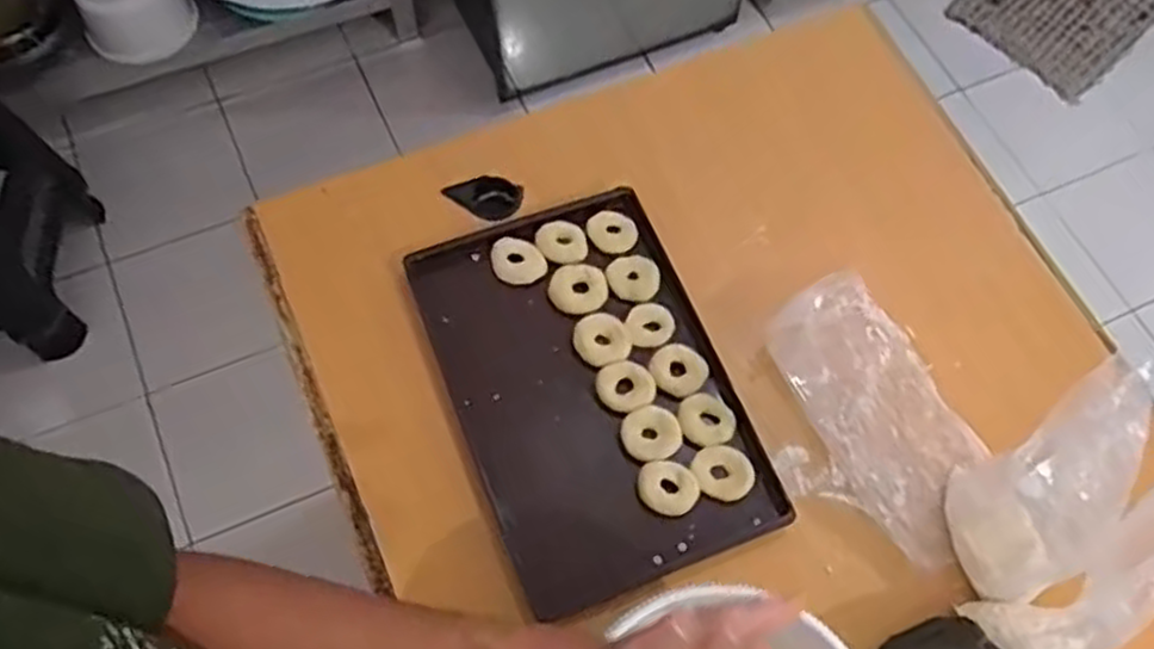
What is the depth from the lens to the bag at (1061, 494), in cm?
65.2
